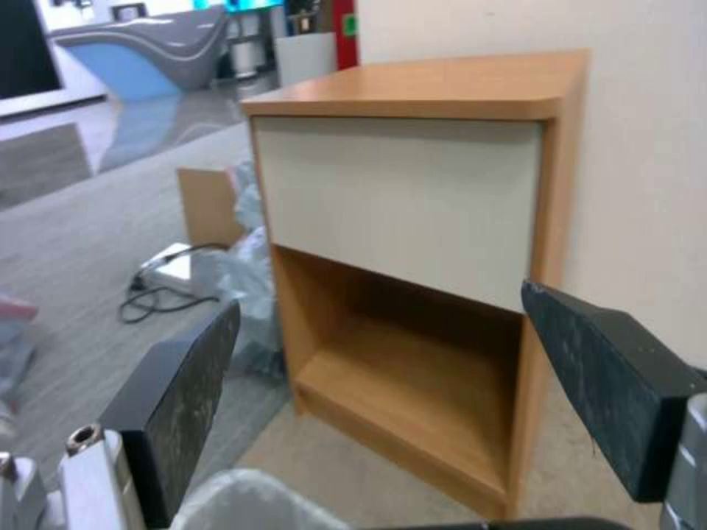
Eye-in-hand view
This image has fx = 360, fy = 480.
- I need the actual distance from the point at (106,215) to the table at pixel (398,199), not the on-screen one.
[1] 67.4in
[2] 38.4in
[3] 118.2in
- 1
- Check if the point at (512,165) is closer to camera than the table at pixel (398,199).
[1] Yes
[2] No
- 1
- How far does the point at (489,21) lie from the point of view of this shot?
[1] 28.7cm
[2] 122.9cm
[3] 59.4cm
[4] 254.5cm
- 3
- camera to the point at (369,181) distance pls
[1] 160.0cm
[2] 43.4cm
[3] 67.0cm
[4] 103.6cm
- 2
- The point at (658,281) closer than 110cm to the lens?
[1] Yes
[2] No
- 1
